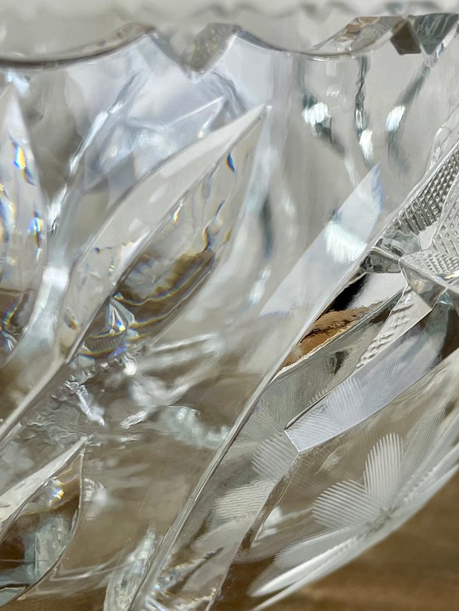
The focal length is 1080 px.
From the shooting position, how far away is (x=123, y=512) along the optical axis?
0.96 ft

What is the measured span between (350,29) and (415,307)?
76mm

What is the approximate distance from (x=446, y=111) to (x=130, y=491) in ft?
0.45

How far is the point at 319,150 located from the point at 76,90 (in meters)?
0.14

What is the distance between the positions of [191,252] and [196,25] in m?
0.31

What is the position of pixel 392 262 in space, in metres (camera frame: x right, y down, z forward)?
(0.04, -0.01, 0.25)

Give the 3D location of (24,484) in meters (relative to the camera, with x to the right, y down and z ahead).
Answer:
(-0.05, 0.04, 0.26)

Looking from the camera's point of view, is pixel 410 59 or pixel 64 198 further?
pixel 64 198

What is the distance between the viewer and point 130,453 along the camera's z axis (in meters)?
0.32

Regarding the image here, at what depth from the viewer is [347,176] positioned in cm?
46

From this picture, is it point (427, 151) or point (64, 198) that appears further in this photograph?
point (64, 198)

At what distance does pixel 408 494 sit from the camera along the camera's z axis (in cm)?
31

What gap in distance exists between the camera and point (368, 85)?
0.27 metres

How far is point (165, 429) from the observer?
344 mm

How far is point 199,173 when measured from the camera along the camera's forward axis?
27 cm

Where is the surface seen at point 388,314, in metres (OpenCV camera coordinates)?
(0.04, 0.00, 0.25)

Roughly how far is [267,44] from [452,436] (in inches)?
4.8

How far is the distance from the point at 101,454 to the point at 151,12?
33 cm

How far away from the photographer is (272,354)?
38 centimetres

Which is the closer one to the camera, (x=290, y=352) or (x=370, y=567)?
(x=290, y=352)

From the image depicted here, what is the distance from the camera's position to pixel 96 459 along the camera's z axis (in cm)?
29
